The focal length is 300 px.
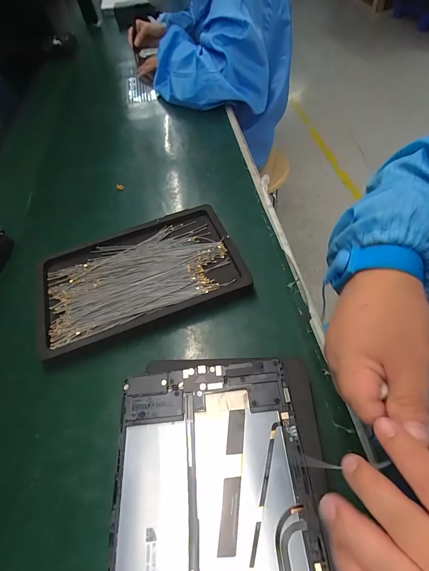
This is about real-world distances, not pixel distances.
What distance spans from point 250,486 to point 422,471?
12.4cm

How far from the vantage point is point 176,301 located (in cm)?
33.8

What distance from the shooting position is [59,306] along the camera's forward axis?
35.4 cm

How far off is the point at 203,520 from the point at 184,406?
0.265 ft

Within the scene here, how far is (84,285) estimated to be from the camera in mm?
367

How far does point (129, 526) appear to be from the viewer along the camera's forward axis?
218mm

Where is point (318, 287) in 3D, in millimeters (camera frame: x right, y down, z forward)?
(408, 10, 1162)

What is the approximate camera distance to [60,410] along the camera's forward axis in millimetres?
296

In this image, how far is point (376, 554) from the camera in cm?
14.2

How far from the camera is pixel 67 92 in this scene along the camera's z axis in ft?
4.105

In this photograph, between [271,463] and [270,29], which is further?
[270,29]

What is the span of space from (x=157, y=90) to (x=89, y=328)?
0.653 meters

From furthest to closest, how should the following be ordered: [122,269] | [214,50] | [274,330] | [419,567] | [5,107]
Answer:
[5,107] → [214,50] → [122,269] → [274,330] → [419,567]

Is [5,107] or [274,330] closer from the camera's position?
[274,330]

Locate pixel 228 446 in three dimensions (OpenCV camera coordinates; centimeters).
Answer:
(1.1, 13.2, 24.3)

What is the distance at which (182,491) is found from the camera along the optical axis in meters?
0.224

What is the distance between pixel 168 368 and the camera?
0.284 metres

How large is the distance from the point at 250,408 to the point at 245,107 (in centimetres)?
64.8

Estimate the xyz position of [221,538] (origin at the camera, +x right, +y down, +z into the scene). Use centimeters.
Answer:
(0.5, 17.9, 20.9)

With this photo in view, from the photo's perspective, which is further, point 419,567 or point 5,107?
point 5,107

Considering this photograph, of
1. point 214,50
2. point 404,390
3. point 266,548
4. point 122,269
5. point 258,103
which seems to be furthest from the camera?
point 258,103

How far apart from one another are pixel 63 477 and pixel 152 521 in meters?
0.098

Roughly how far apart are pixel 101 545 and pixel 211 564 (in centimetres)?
9.2
